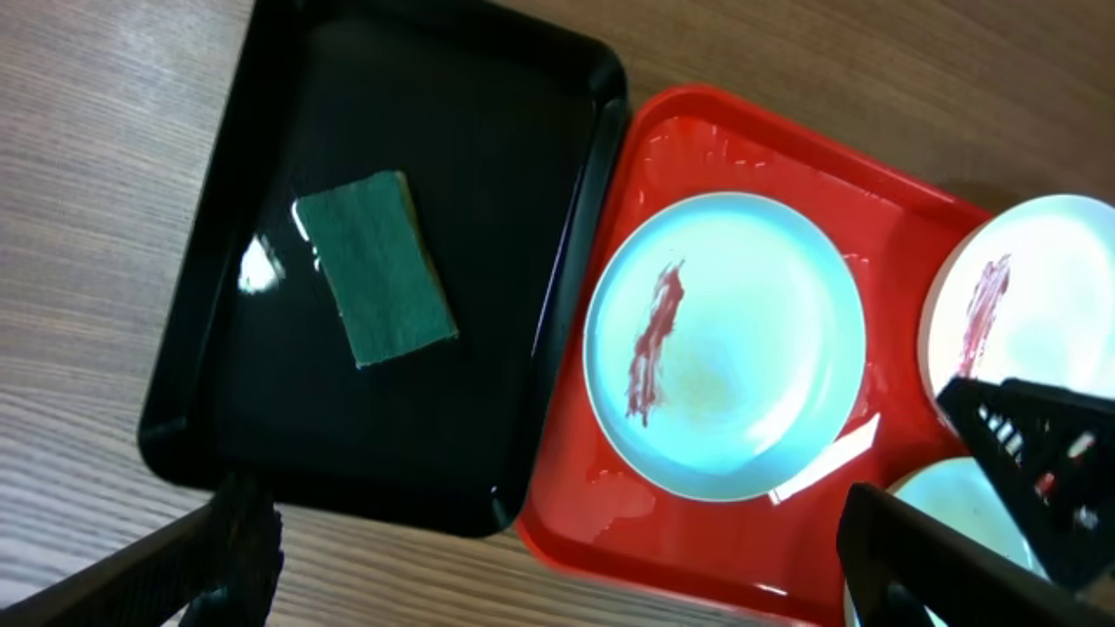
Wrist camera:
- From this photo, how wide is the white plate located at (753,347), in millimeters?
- Best guess: 183mm.
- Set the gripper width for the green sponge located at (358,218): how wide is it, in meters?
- I'd put it at 0.050m.
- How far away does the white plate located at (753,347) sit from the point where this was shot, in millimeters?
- Roughly 361mm from the viewpoint.
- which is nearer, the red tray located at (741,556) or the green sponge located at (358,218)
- The green sponge is the nearer one.
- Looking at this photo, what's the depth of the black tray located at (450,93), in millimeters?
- Roughly 321mm.
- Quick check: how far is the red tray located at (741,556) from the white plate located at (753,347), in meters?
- approx 0.137m
